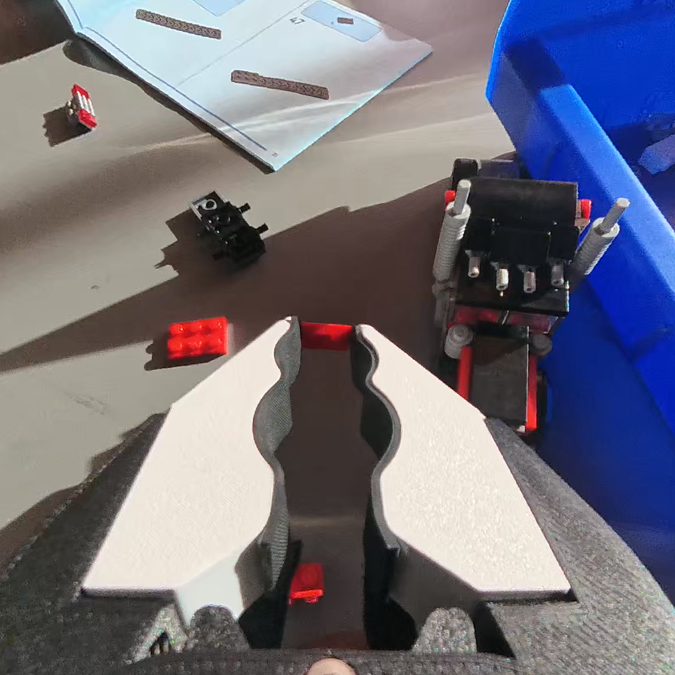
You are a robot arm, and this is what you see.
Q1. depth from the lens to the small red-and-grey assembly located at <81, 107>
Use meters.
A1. 0.267 meters

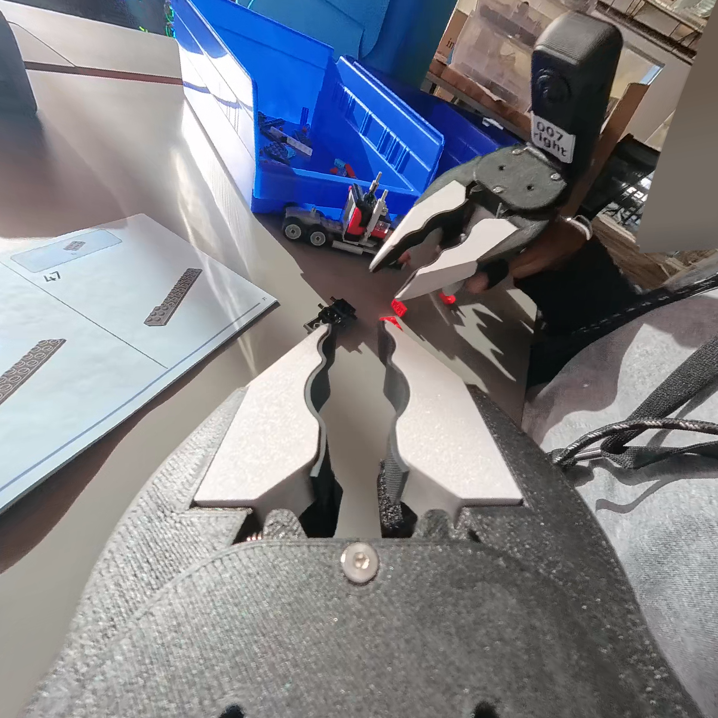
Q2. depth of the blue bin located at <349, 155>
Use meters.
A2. 0.440 meters

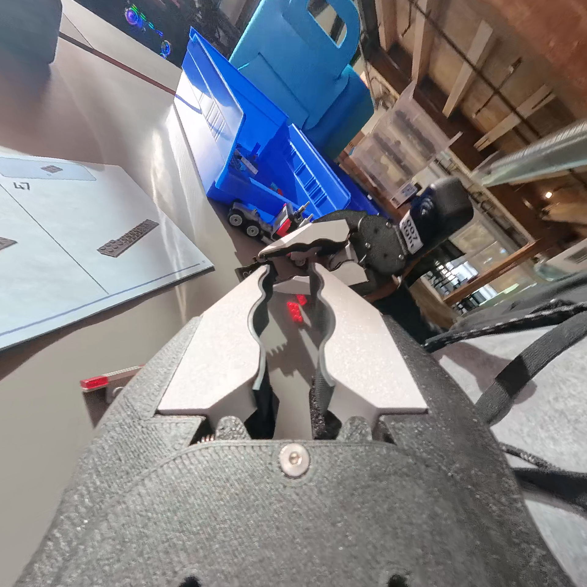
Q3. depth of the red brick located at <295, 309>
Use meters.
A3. 0.276 meters

